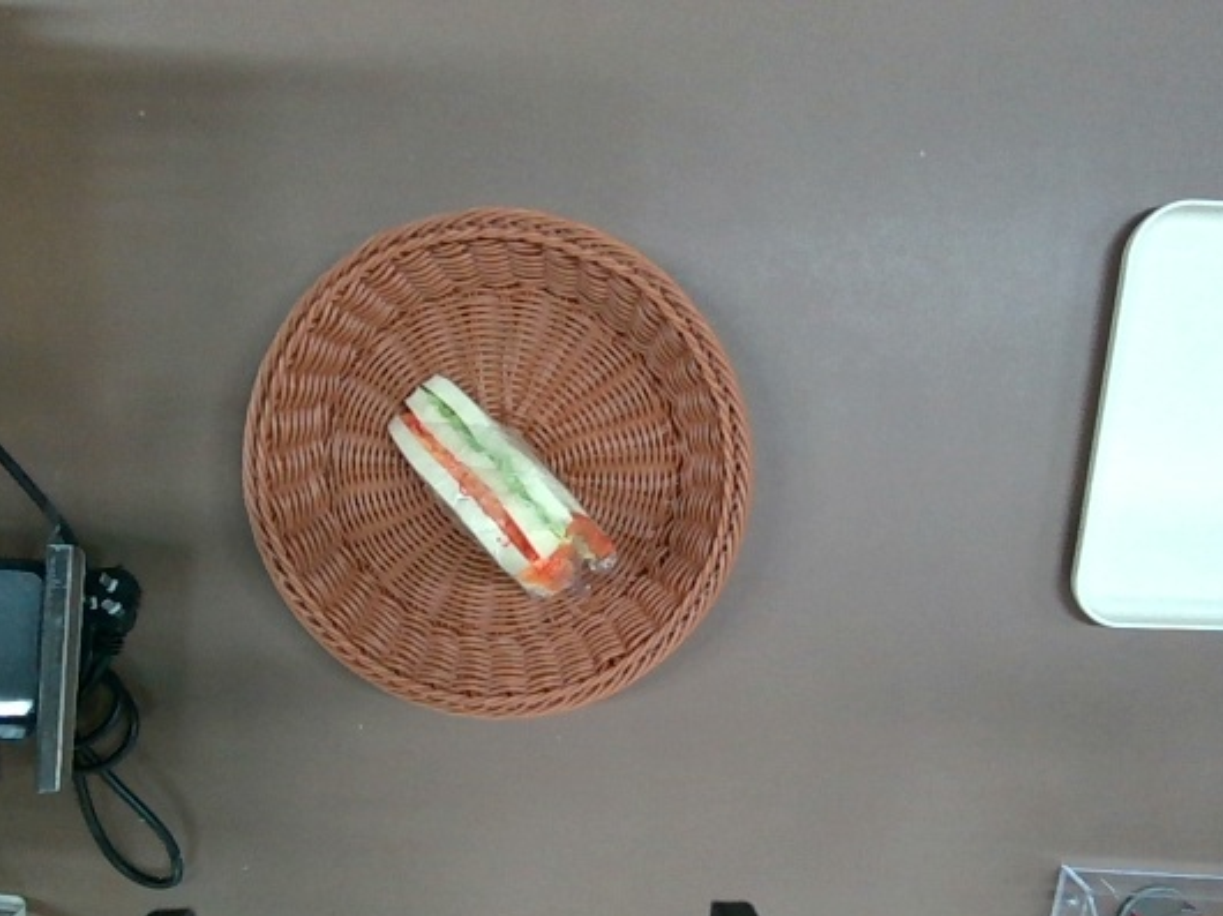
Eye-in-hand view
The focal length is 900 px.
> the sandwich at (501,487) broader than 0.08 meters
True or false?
False.
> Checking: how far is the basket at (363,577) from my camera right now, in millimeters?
562 millimeters.
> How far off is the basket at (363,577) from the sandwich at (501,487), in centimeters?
14 centimeters.
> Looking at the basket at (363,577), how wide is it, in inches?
11 inches.
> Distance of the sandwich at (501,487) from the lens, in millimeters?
469 millimeters.
